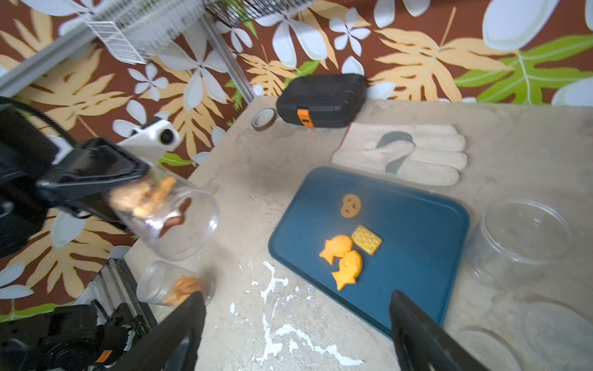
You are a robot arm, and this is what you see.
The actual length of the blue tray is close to 313 millimetres.
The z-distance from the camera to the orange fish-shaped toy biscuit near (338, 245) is 368 millimetres.
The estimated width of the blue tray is 221 millimetres.
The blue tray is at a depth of 347 millimetres.
